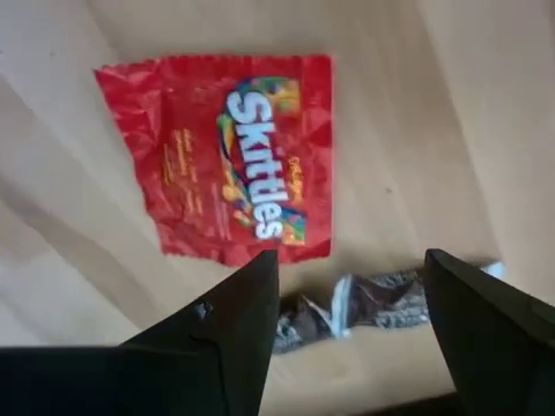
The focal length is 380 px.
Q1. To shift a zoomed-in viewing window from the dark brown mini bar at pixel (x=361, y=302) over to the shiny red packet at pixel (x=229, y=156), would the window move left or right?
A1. left

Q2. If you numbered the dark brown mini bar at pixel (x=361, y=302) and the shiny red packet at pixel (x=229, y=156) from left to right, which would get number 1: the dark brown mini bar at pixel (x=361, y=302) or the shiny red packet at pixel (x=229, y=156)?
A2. the shiny red packet

